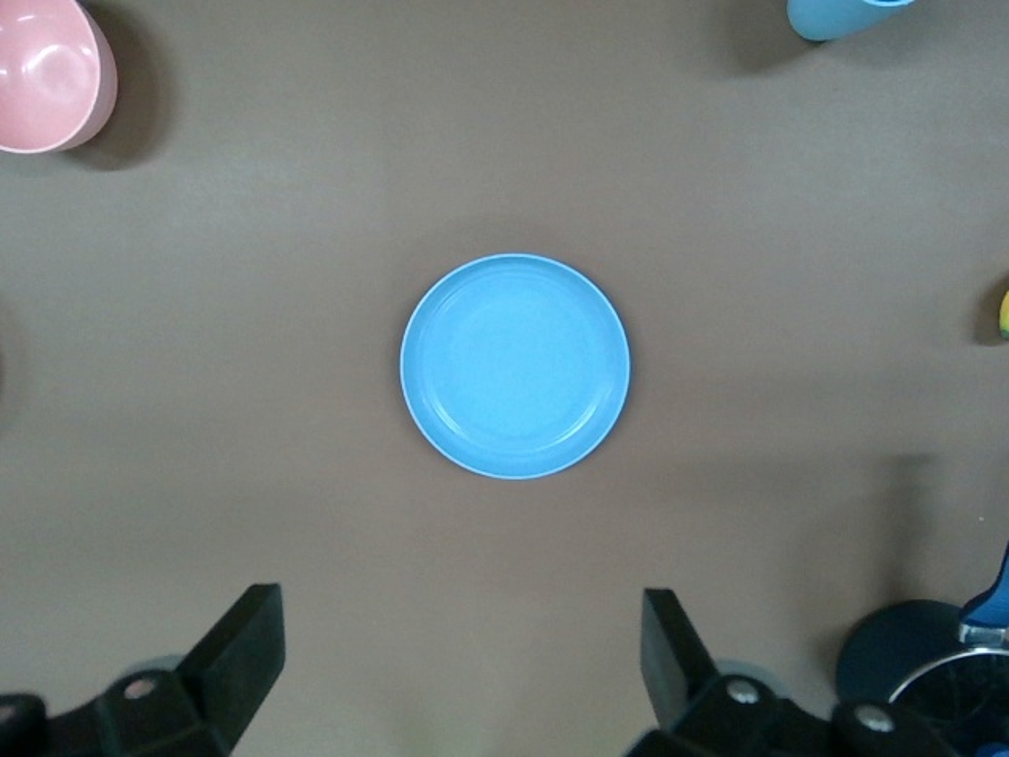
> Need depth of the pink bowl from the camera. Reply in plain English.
The camera is 19.9 inches from the pink bowl.
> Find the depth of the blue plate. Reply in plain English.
The blue plate sits about 21.3 inches away.
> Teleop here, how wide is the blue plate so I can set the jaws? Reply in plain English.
About 7.8 inches across.
